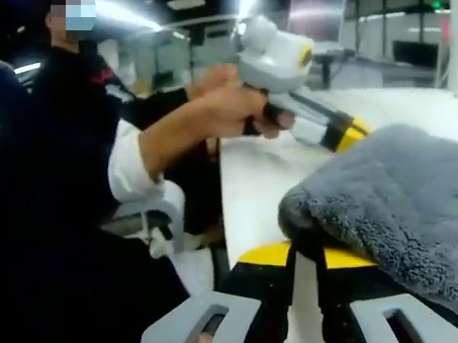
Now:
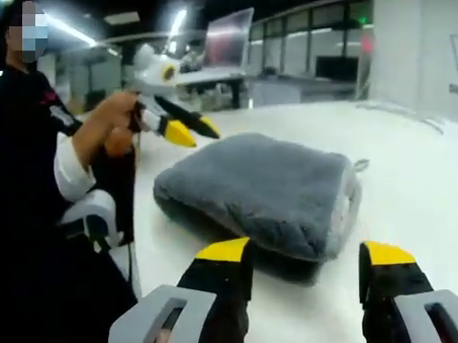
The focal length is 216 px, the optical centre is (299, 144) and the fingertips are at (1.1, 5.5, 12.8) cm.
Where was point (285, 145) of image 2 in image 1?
[449, 145]
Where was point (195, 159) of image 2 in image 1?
[347, 163]
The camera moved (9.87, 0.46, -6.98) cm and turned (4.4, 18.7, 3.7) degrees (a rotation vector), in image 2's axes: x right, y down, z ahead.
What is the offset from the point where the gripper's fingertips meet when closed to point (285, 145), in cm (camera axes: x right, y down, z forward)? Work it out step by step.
Match in image 1: (449, 145)
Lens distortion: too large to triangulate
Depth ≈ 25.6 cm
Right of the camera = (x − centre x) × depth / focal length = (285 − 299) × 25.6 / 216 = -1.7 cm
Down from the camera = (y − centre y) × depth / focal length = (145 − 144) × 25.6 / 216 = 0.1 cm
From the fingertips = (right, down, depth) − fingertips = (-1.7, 0.1, 25.6) − (1.1, 5.5, 12.8) = (-2.8, -5.4, 12.8) cm
Between the fingers? no
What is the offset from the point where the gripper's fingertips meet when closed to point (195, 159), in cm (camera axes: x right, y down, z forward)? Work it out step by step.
Match in image 1: (347, 163)
Lens distortion: too large to triangulate
Depth ≈ 20.0 cm
Right of the camera ≈ -10.5 cm
Down from the camera ≈ 1.5 cm
From the fingertips = (right, down, depth) − fingertips = (-10.5, 1.5, 20.0) − (1.1, 5.5, 12.8) = (-11.6, -4.0, 7.2) cm
Between the fingers? no
